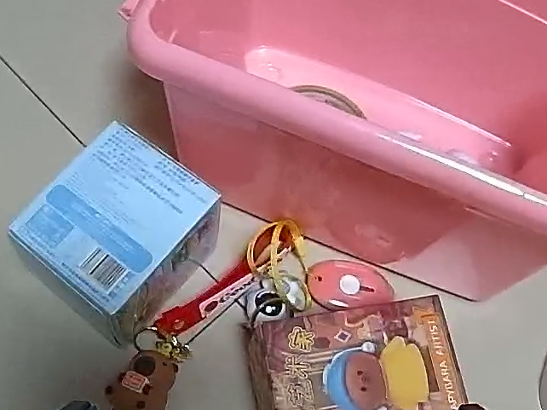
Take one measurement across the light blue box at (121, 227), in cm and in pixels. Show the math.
Real span: about 9.5 cm
Opposite edges: (63, 291), (179, 164)
Span in the image = sqrt((179 - 63)^2 + (291 - 164)^2) = 172 px
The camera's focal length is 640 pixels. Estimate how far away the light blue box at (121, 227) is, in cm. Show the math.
Distance = focal length * real span / span in the image = 640 * 9.5 / 172 = 35.3 cm
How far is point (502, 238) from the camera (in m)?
0.323
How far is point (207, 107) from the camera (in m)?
0.320
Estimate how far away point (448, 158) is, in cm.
27.0
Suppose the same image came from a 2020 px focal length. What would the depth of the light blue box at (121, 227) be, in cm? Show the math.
Distance = focal length * real span / span in the image = 2020 * 9.5 / 172 = 111.6 cm
